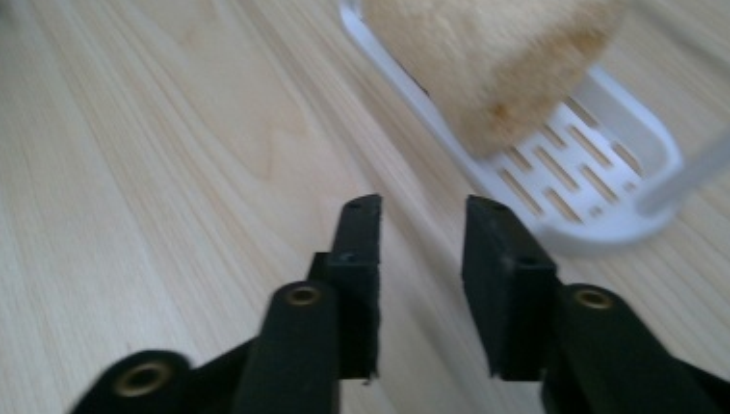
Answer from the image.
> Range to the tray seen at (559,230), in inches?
Somewhere near 5.6 in.
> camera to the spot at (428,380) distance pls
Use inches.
The depth is 5.2 in.
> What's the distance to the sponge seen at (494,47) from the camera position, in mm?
About 125 mm.
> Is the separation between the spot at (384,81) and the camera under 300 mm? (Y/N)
Y
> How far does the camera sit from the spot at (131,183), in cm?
The camera is 16.2 cm from the spot at (131,183).
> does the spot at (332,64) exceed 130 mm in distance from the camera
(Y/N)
Y
